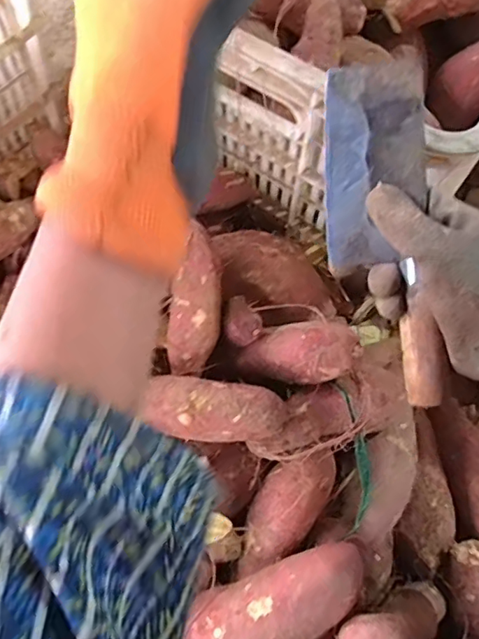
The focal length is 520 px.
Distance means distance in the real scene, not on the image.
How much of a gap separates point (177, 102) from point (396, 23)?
515 mm

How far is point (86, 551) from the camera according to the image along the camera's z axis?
0.156 meters

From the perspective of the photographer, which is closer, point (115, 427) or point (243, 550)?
point (115, 427)

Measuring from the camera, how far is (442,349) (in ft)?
1.027

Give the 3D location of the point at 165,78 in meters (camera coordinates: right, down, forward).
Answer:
(-0.022, -0.072, 0.154)

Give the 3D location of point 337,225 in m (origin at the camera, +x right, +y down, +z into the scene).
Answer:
(0.066, -0.063, 0.344)

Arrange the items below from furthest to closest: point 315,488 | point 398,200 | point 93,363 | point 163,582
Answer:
point 315,488
point 398,200
point 163,582
point 93,363

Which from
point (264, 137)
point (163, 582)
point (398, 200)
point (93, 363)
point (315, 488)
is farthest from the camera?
point (264, 137)

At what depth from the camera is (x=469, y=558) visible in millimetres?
441

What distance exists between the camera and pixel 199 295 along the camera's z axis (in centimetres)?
41.6

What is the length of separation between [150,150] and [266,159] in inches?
13.00

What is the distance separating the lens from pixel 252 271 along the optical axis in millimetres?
455

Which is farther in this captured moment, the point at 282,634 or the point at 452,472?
the point at 452,472

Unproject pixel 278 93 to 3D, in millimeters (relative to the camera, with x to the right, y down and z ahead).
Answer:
(30, -172, 391)

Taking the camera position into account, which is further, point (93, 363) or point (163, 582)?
point (163, 582)

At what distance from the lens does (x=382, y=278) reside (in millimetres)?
325

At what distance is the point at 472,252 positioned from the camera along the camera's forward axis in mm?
284

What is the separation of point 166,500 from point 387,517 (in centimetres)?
30.8

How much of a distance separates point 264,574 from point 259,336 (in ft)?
0.588

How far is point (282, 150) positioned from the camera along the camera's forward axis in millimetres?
457

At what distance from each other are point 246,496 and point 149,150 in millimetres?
318

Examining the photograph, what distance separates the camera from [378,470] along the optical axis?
44.7cm

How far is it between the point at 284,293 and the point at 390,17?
34.9cm
